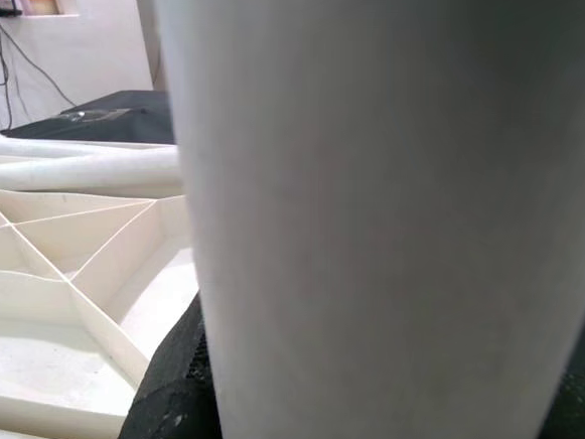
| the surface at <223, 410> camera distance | 6.2 cm |
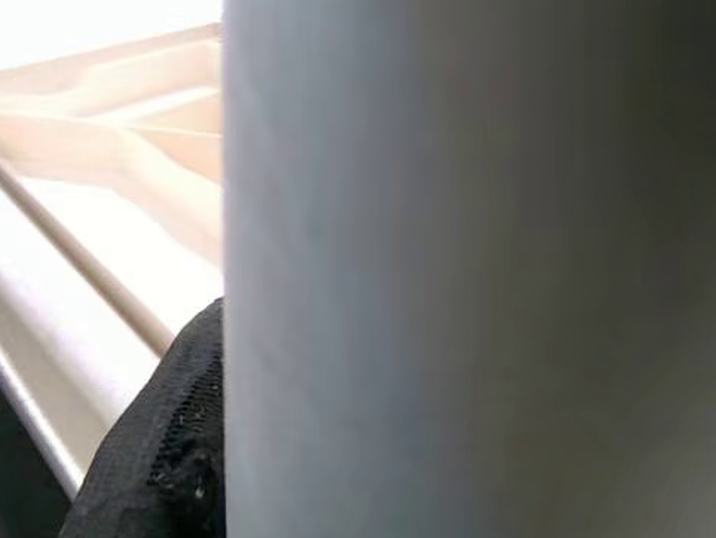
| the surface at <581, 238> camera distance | 5.0 cm |
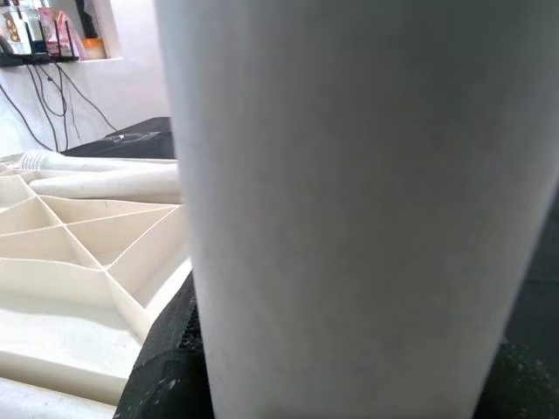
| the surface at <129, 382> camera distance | 6.0 cm |
